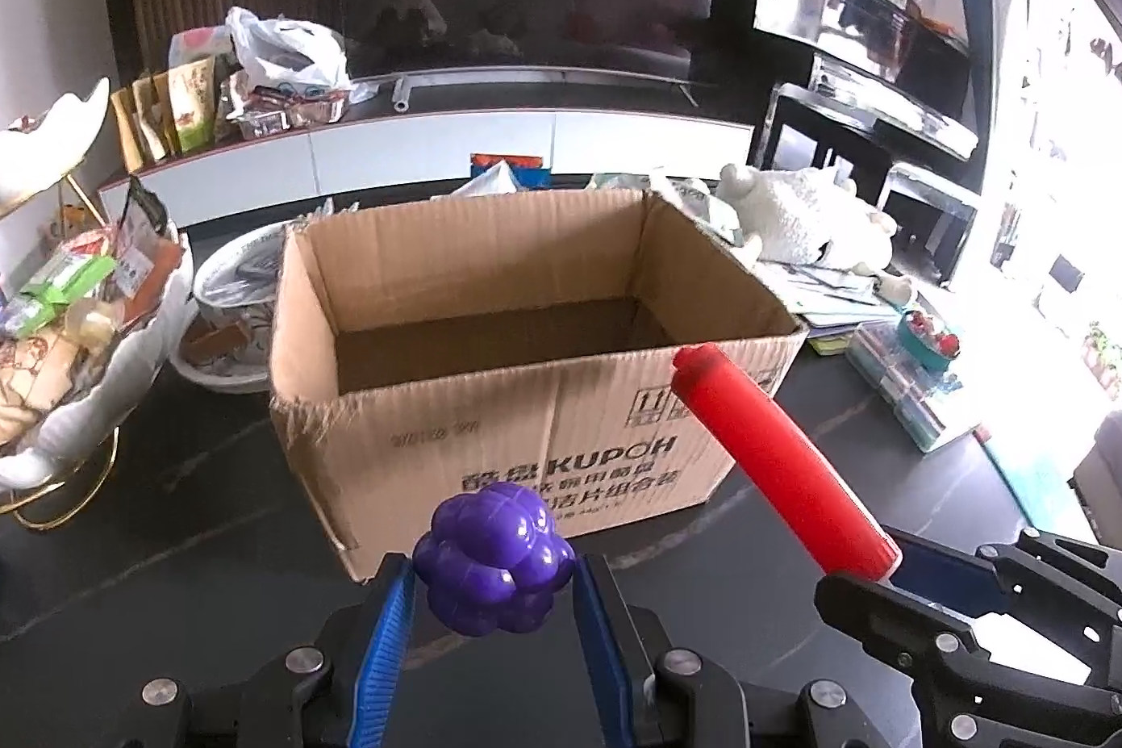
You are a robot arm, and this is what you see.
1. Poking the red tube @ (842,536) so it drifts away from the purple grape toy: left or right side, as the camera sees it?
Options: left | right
left
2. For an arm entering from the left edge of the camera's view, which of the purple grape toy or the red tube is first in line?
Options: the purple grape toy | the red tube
the purple grape toy
